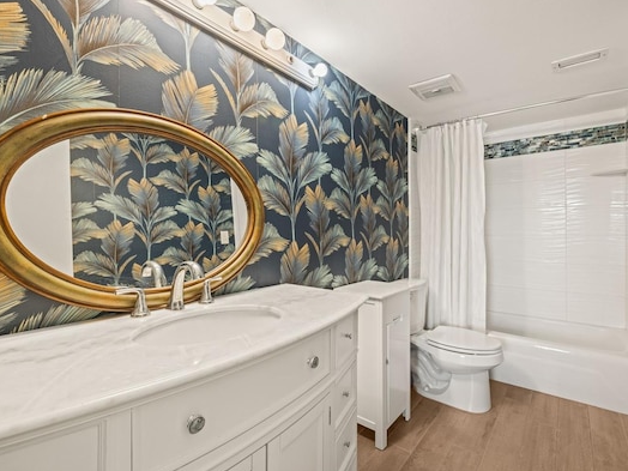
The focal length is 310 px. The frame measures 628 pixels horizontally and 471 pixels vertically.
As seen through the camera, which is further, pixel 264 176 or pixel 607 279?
pixel 607 279

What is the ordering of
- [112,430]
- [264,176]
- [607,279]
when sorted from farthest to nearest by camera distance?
1. [607,279]
2. [264,176]
3. [112,430]

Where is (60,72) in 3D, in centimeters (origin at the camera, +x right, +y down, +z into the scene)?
(-73, -48, 97)

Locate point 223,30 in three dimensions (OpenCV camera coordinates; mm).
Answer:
(-369, -855, 1321)

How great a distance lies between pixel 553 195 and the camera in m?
2.67

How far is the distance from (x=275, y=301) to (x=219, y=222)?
1.35ft

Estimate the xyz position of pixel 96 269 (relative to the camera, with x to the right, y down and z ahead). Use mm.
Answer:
(-672, 103, 1037)

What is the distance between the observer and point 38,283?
936mm

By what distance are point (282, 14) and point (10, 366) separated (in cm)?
163

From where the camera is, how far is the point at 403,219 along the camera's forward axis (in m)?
2.57

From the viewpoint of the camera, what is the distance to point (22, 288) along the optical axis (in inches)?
36.4

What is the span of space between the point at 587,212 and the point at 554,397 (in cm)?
158

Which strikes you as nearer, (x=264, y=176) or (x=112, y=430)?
(x=112, y=430)

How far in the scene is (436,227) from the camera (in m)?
2.61

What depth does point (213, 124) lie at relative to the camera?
1324mm

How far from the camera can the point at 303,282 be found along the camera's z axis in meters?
1.71

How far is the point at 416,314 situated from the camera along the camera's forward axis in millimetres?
2326

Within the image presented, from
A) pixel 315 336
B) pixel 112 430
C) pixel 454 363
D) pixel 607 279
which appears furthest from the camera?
pixel 607 279

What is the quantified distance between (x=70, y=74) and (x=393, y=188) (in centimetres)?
203

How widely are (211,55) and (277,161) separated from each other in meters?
0.51

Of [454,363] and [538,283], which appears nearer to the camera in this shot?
[454,363]

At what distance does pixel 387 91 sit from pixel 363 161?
56 cm

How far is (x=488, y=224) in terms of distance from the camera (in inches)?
119
